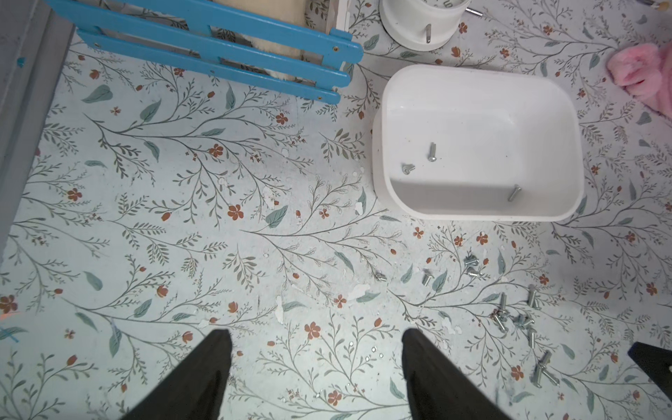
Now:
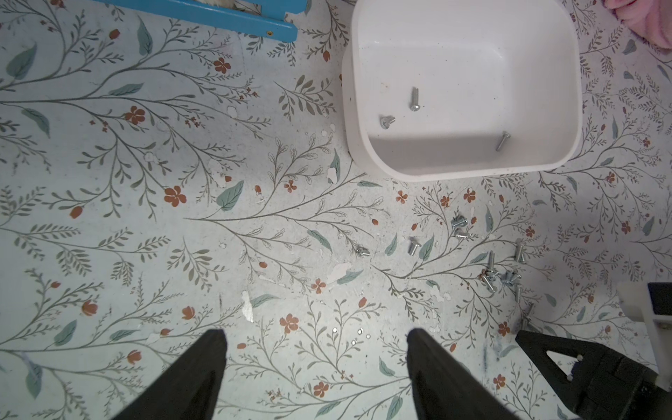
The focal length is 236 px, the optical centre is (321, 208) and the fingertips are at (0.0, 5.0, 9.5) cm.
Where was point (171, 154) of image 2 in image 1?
[237, 180]
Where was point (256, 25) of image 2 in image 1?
[309, 92]
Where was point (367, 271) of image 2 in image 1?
[383, 294]
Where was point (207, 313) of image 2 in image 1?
[247, 310]
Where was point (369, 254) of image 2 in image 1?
[386, 280]
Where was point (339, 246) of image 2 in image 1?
[360, 269]
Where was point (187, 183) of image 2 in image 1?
[245, 203]
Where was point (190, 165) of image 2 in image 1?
[250, 190]
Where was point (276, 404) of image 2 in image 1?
[294, 403]
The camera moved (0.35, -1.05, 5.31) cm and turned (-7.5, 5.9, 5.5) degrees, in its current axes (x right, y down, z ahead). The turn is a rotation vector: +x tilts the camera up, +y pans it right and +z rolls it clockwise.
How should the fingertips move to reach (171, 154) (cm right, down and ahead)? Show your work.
In image 1: (237, 180)
Lens distortion: small
Corrected for the turn = (237, 180) rotated by (7.5, -5.9, -5.5) degrees = (202, 156)
Disparity in x = 202 - 171 = 31 px
Pixels from centre = 202 - 321 = -119 px
Depth = (focal length * move right - pixels from centre * move ahead) / disparity = (236 * 0.35 - (-119) * 5.31) / 31 = (82.6 - (-631.89)) / 31 = 714.49 / 31 = 23.0 cm
Right of the camera ~ -14.5 cm
Down from the camera ~ -5.0 cm
From the fingertips = (right, down, depth) - fingertips = (-14.5, -5.0, 23.0) - (0.0, 5.0, 9.5) = (-14.5, -10.0, 13.5) cm
Between the fingers? no
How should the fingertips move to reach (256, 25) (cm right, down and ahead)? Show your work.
In image 1: (309, 92)
Lens distortion: small
Corrected for the turn = (309, 92) rotated by (7.5, -5.9, -5.5) degrees = (269, 52)
Disparity in y = 52 - 25 = 27 px
Pixels from centre = 52 - 208 = -156 px
Depth = (focal length * move down - pixels from centre * move ahead) / disparity = (236 * (-1.05) - (-156) * 5.31) / 27 = (-247.8 - (-828.36)) / 27 = 580.56 / 27 = 21.5 cm
Right of the camera ~ -5.9 cm
Down from the camera ~ -15.6 cm
From the fingertips = (right, down, depth) - fingertips = (-5.9, -15.6, 21.5) - (0.0, 5.0, 9.5) = (-5.9, -20.6, 12.0) cm
Between the fingers? no
